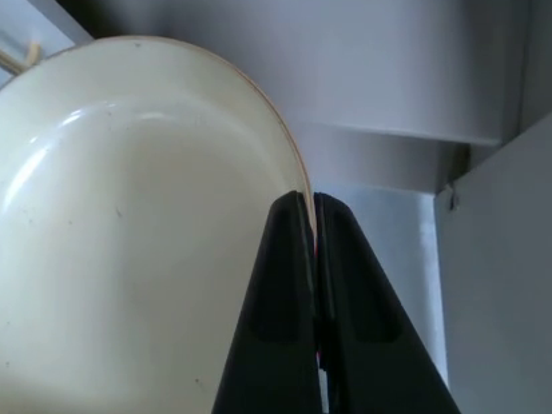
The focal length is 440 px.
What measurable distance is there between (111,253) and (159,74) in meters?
0.074

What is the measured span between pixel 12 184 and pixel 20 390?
81mm

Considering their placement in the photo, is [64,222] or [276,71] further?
[276,71]

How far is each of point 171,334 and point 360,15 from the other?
1.540ft

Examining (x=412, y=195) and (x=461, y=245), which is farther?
(x=412, y=195)

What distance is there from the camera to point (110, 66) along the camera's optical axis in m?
0.171

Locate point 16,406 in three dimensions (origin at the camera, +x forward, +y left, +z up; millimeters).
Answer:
(160, 95, -74)

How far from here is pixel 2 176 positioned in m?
0.178

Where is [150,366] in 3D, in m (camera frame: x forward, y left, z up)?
(0.167, 0.048, -0.061)

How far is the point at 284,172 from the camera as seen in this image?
0.505ft

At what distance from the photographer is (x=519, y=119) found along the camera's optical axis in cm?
46.4

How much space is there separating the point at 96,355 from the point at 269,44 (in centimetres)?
44.6

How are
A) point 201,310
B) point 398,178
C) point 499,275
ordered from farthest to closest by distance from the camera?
point 398,178 > point 499,275 > point 201,310

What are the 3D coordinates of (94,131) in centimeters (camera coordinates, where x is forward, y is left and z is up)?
(18.3, 7.5, 3.1)

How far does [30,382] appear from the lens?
16.5 cm

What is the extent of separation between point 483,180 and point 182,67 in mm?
429

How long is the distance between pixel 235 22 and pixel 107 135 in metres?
0.410

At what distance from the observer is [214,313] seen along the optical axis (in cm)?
16.5

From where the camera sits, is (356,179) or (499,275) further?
(356,179)

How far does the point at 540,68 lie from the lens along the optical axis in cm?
41.6

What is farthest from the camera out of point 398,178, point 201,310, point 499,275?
point 398,178

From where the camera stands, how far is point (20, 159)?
181 millimetres

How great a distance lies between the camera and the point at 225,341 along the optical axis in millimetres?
161
